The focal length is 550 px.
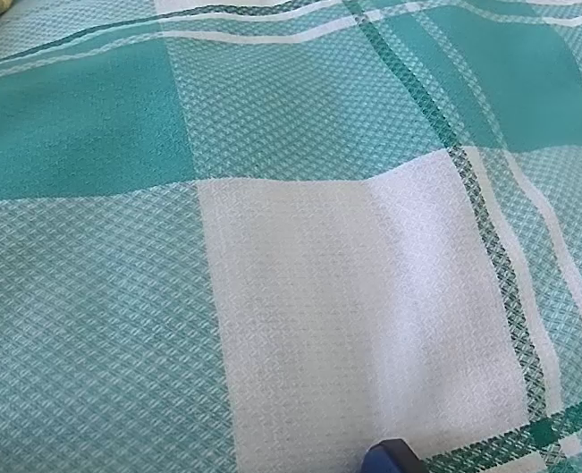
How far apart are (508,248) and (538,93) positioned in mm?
75

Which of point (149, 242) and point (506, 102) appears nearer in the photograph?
point (149, 242)

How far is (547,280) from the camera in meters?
0.121

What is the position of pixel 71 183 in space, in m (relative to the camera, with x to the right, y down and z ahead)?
(-0.053, -0.014, 0.127)

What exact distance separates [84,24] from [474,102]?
140mm

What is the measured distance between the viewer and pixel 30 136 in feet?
0.453

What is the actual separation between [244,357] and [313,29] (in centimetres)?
13.1

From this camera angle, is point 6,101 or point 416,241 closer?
point 416,241

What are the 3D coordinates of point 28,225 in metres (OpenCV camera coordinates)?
(-0.060, -0.003, 0.116)

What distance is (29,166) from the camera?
130 mm

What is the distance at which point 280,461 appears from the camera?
0.291ft

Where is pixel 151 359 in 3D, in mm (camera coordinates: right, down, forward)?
(-25, 23, 98)

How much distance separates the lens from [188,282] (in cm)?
11.1

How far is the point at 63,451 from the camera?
0.082 metres

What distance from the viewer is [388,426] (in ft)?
0.315

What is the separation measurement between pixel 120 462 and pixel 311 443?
33 mm

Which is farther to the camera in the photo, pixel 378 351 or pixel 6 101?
pixel 6 101

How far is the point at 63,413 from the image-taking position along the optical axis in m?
0.087

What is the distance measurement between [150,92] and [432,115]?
0.273 ft

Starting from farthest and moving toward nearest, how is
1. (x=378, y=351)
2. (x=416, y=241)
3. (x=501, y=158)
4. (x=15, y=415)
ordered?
(x=501, y=158), (x=416, y=241), (x=378, y=351), (x=15, y=415)

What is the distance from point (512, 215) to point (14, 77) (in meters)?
0.155

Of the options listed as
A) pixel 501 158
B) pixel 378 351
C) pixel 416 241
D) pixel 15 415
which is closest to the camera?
pixel 15 415

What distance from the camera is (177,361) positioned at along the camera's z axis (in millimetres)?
98
